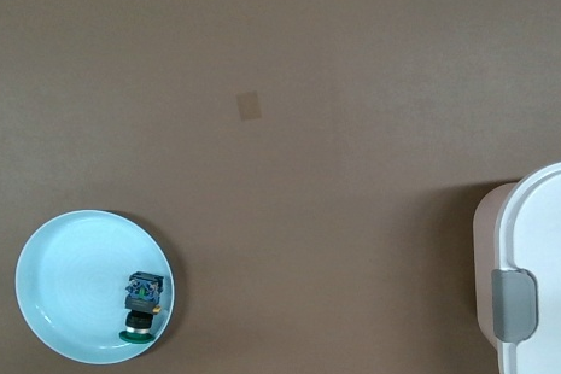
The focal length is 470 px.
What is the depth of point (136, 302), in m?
0.531
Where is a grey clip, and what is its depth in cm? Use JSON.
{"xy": [512, 302], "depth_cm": 40.4}
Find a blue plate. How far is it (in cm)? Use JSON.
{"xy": [68, 290], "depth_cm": 55.9}
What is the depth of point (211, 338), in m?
0.572
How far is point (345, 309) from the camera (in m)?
0.566
